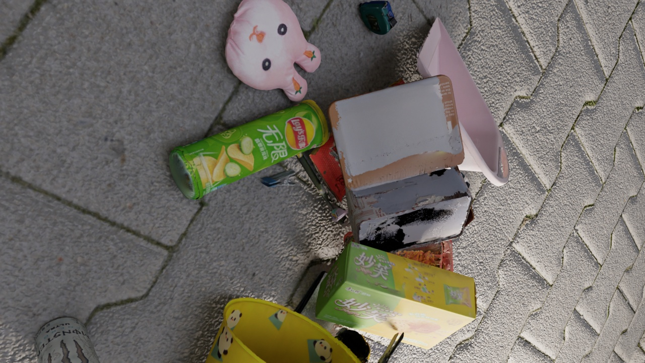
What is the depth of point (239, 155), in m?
0.594
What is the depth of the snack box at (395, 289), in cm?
73.2
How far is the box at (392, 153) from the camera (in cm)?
68.3
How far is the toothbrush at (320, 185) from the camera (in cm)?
75.6
